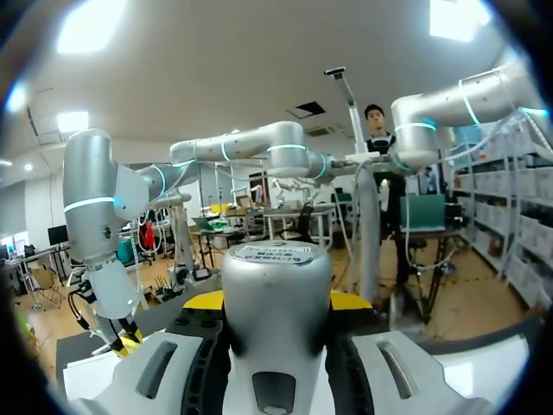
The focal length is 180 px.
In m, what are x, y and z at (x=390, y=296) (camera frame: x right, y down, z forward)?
(0.783, 0.596, 1.048)

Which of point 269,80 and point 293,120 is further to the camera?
point 293,120

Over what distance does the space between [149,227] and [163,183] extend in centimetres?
373.4

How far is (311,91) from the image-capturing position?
7.580 ft

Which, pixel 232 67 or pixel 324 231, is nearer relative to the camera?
pixel 232 67

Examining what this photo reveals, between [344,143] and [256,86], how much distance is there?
3112mm

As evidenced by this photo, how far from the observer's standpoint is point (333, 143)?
448.6cm

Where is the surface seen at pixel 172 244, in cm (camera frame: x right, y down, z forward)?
(-256.2, 71.0, 373.4)

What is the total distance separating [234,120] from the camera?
3.159 m

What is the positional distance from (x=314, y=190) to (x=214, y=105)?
2.400 metres

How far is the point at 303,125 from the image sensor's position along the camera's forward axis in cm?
374.2

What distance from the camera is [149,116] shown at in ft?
6.821

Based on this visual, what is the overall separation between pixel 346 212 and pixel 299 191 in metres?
1.397

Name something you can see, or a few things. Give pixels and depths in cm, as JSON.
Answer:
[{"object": "probe", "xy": [276, 295], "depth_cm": 6.3}]

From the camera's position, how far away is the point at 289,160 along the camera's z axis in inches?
21.09

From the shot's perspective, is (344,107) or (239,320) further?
(344,107)

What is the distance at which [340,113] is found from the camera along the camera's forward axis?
3124 millimetres

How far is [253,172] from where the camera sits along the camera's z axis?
540.7cm
